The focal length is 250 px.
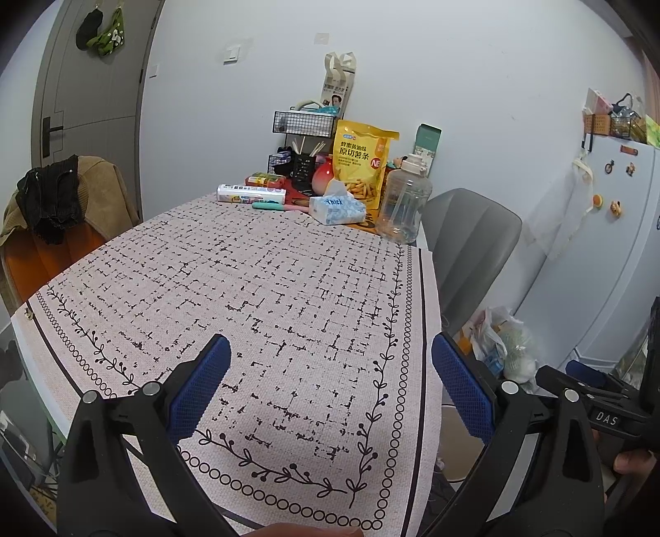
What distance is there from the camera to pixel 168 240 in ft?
1.483

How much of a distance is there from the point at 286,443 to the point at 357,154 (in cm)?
77.0

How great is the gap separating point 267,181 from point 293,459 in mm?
693

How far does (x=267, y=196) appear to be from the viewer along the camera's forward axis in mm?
676

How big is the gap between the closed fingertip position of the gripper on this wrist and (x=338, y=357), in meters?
0.191

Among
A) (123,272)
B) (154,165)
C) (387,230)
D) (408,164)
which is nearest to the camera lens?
(123,272)

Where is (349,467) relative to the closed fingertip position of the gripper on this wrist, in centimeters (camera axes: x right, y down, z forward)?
(1.9, 15.6, 5.2)

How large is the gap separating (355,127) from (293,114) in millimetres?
319

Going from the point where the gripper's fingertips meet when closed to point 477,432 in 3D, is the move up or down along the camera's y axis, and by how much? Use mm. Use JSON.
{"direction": "down", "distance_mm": 23}

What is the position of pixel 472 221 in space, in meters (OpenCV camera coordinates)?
(0.538, -0.162, 0.841)

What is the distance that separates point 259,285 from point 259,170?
0.958 metres

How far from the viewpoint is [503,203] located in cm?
91.1

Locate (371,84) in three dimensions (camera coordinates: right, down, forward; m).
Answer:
(0.174, -0.752, 0.857)

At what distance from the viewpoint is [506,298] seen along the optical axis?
109.7 centimetres

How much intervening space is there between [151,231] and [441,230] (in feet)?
3.201

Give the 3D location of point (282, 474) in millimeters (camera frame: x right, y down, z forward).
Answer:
(-42, 187, 167)

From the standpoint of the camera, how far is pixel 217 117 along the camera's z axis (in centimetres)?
109.4

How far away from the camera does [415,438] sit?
8.47 inches

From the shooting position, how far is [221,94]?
3.379ft

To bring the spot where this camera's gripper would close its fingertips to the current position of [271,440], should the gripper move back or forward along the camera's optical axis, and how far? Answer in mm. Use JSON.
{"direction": "forward", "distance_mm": 64}

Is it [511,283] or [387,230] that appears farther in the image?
[511,283]

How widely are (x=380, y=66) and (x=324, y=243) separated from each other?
2.777 ft

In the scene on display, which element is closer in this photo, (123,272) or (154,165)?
(123,272)

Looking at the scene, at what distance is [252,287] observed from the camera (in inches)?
15.17

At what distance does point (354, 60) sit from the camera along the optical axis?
0.805 m

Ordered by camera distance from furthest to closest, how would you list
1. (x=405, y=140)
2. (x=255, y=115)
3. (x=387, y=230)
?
(x=255, y=115), (x=405, y=140), (x=387, y=230)
